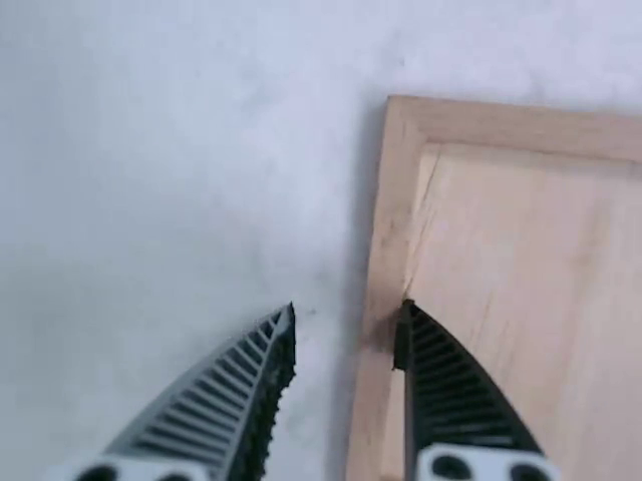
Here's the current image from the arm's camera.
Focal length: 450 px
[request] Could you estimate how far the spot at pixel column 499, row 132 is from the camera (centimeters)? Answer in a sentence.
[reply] In this image, the depth of the spot at pixel column 499, row 132 is roughly 11.3 cm.
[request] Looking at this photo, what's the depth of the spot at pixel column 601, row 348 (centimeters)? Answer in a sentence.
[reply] The z-distance from the camera to the spot at pixel column 601, row 348 is 12.7 cm.
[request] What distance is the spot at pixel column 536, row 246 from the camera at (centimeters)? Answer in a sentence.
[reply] The picture puts the spot at pixel column 536, row 246 at a depth of 12.1 cm.
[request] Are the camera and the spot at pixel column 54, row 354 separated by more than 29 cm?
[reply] no
